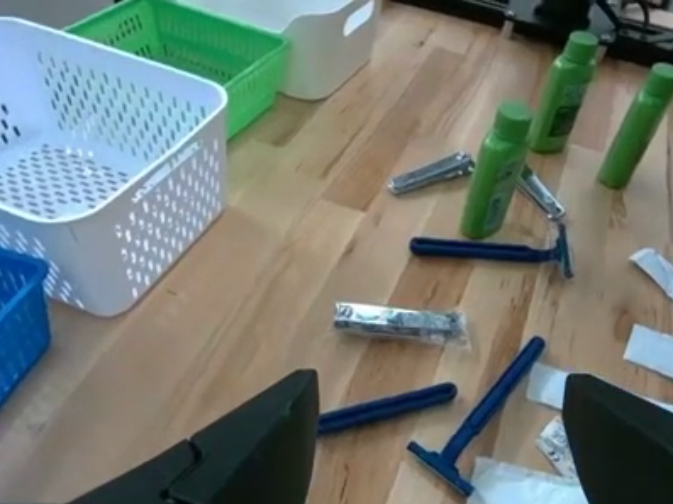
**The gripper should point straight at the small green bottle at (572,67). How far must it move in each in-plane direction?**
Right: 130 mm, up: 88 mm.

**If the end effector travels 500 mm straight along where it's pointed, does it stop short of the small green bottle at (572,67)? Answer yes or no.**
No.

